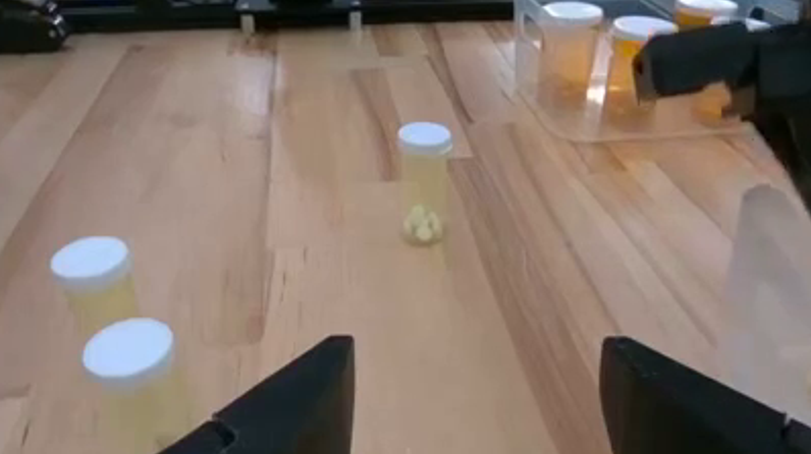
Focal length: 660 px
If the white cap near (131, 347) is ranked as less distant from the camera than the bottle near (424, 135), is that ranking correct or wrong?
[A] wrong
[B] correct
[B]
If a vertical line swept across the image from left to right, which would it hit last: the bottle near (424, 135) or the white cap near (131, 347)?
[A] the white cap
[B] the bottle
[B]
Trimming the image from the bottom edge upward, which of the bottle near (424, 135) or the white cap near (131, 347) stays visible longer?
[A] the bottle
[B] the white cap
[A]
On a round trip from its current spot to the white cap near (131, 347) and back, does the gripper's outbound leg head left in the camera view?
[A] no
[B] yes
[B]
